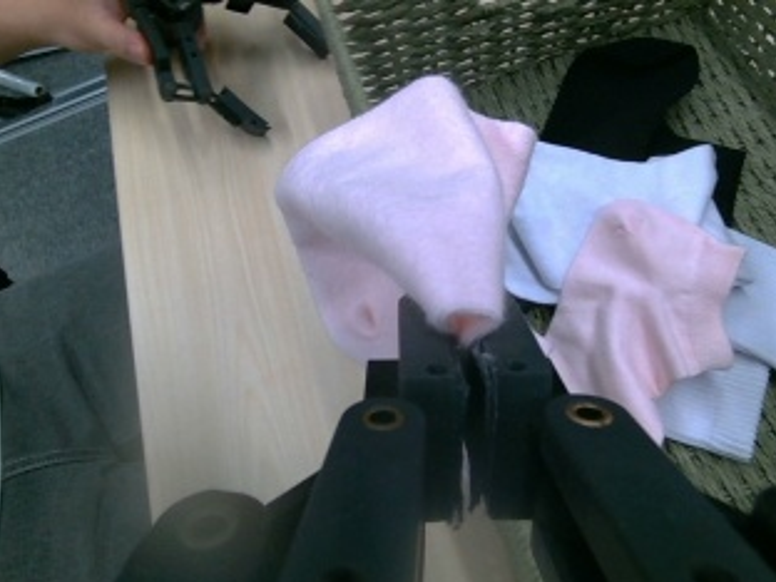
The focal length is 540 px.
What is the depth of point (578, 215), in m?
0.293
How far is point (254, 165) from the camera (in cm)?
38.3
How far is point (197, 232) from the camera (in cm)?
37.0
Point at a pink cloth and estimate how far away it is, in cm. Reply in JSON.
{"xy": [637, 337], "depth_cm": 26.6}
